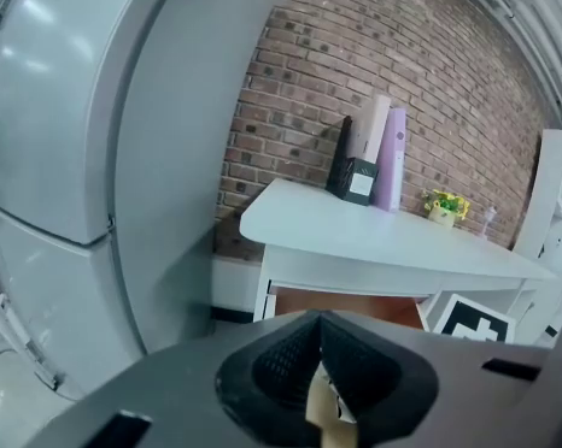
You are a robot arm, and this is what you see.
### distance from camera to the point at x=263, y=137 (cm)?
70.8 centimetres.

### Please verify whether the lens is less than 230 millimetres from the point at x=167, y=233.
No.

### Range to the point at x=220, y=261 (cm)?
89.6 centimetres.

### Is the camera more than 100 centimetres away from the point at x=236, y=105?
No.

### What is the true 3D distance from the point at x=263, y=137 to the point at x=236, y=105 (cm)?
17.6 centimetres.

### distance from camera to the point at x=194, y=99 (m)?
0.321 metres.

